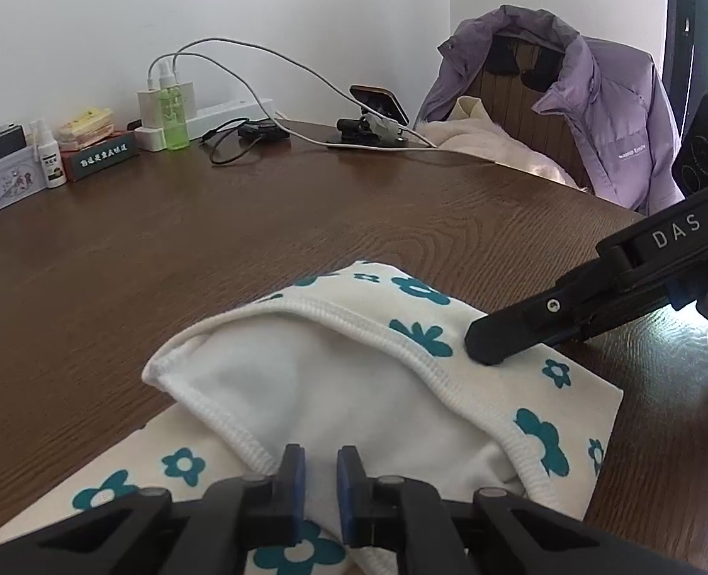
The point at <354, 402> from the point at <404, 383>, distance? [cm] Use a full sentence.
The direct distance between the point at <354, 402> and the point at <404, 383> works out to 1.9 cm.
the point at <129, 467> vs the point at <187, 557>, which is further away
Use a full sentence.
Between the point at <187, 557> and the point at <129, 467>, the one that lies farther from the camera is the point at <129, 467>.
How far is the point at <226, 175> from where the picture was taken? [cm] Use a full sentence.
The scene depth at the point at <226, 175> is 47.6 cm.
Which is the far one, the point at <354, 402> or the point at <149, 268>? Use a full sentence.
In this photo, of the point at <354, 402> and the point at <149, 268>, the more distant one is the point at <149, 268>.
What's the depth of the point at <404, 383> in this frame? [cm] Use a full sentence.
From the lens, the point at <404, 383> is about 16.2 cm away.
is the point at <600, 4> further away than 43 cm from cam
Yes
The point at <129, 467> to the point at <226, 175>, how far? [cm] Use a full sentence.
The 3D distance between the point at <129, 467> and the point at <226, 175> comes to 38.5 cm.
